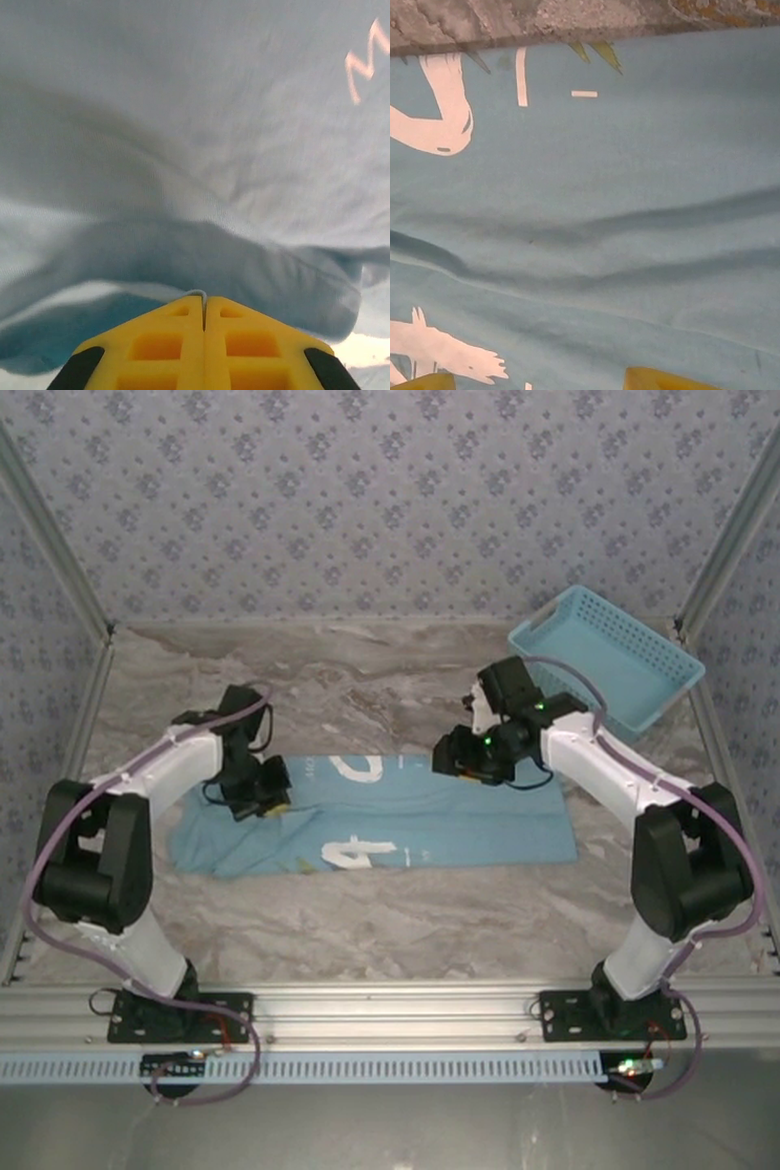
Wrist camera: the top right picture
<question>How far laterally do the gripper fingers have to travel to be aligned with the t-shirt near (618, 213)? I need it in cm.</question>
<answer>It comes to 3.8 cm right.</answer>
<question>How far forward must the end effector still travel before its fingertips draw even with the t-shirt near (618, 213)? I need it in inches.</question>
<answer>4.2 in or so.</answer>
